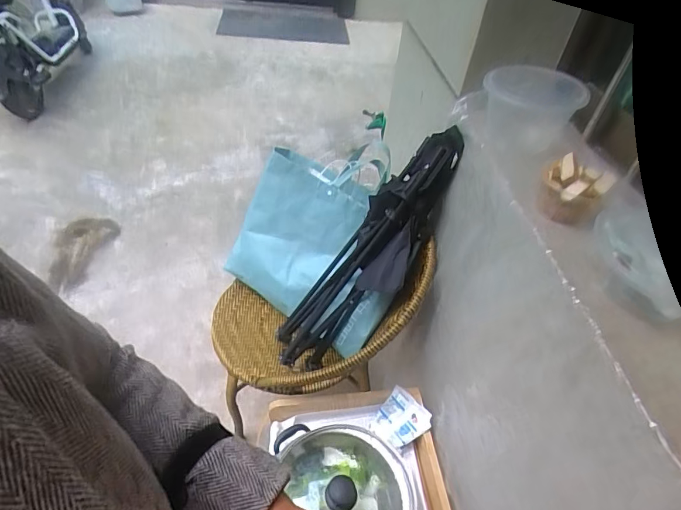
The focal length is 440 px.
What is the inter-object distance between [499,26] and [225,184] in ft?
6.330

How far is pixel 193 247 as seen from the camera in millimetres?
2026

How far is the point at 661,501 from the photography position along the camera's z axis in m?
0.410

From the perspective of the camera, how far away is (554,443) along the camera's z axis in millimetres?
571

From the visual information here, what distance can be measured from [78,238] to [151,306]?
68.8 centimetres

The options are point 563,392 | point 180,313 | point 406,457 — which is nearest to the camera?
point 563,392

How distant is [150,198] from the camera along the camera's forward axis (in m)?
2.277

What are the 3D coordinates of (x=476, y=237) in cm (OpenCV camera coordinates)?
(24.9, -3.2, 80.1)

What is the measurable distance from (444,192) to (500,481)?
0.557 meters

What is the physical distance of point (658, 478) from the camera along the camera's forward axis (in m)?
0.415

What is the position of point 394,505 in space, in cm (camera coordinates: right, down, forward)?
(10.8, 50.3, 88.0)

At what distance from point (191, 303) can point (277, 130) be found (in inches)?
53.37

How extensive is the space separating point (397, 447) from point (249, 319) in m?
0.543

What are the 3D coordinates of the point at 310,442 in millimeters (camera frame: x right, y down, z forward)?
(-68, 428, 998)

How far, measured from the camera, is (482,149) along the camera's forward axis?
79.2 centimetres

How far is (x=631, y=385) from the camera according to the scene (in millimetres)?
454

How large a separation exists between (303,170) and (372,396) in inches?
24.04

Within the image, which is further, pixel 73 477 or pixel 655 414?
pixel 655 414

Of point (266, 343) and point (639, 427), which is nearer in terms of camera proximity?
point (639, 427)

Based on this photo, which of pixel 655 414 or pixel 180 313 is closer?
pixel 655 414

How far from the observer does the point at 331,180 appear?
3.963ft

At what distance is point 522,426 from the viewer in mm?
644

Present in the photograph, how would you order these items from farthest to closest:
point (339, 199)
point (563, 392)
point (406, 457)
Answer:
point (339, 199), point (406, 457), point (563, 392)
